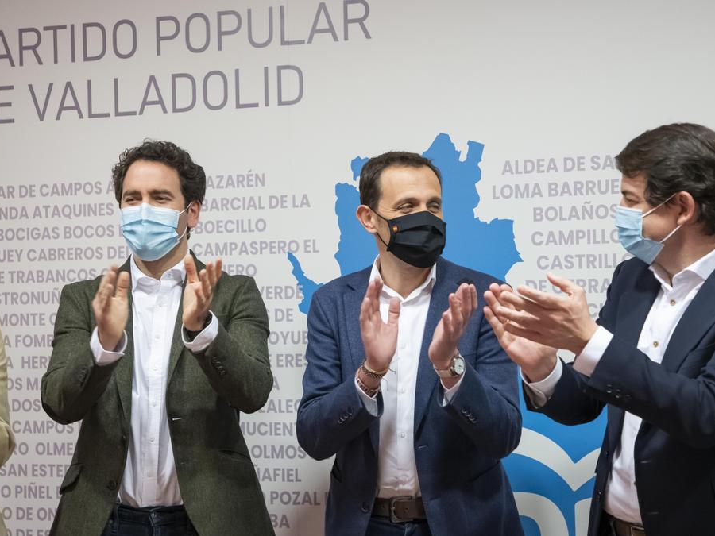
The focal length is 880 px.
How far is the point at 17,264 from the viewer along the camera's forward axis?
4114mm

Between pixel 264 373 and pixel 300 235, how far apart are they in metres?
1.06

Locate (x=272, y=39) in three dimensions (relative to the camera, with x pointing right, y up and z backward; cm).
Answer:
(-38, 101, -388)

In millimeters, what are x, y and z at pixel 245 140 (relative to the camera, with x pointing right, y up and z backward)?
(-499, 564, -3891)

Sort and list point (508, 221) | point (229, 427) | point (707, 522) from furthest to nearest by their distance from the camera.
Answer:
point (508, 221) > point (229, 427) > point (707, 522)

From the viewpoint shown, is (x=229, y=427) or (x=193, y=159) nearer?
(x=229, y=427)

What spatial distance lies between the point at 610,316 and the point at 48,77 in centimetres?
281

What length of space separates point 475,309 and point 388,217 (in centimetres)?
48

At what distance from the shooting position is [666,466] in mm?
2447

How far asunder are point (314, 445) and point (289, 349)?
1.09m

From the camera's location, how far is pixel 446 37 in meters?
3.73

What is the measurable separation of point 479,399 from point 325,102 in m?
1.72

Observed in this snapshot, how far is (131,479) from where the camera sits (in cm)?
285

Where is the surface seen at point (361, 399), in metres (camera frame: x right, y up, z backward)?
(0.01, -0.39, -2.62)

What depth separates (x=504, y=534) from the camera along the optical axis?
281 cm

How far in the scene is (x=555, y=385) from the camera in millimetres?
2689

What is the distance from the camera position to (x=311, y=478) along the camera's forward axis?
12.5 ft

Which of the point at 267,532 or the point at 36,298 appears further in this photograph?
the point at 36,298

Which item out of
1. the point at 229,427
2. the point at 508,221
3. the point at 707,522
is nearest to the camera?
the point at 707,522

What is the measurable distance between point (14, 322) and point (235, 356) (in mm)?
1843

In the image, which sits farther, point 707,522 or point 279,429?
point 279,429

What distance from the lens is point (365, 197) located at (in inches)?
124

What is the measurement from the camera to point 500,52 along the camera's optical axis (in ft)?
12.1
